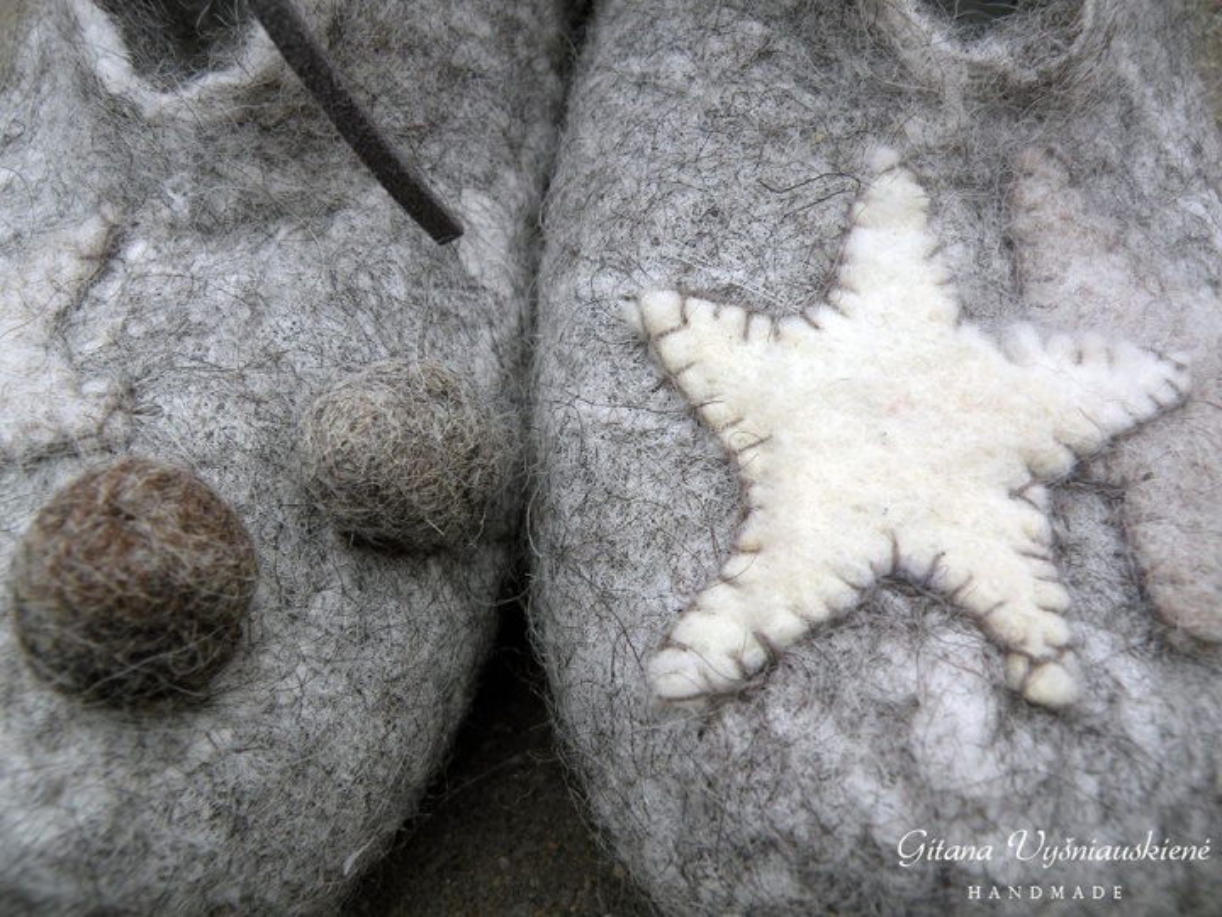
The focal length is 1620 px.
the brown felt ball seen at (133, 585) observed depth (meters) = 0.18
est. distance the white felt star seen at (891, 452) to the brown felt ball seen at (133, 585) (meters) = 0.09
the white felt star z distance from camera (meters) = 0.20
shallower of the point at (506, 394) and the point at (654, 690) = point at (654, 690)
the point at (654, 690) distance from the point at (506, 394) (meters) = 0.06
nearer the camera, the point at (1008, 639) or the point at (343, 291) = point at (1008, 639)
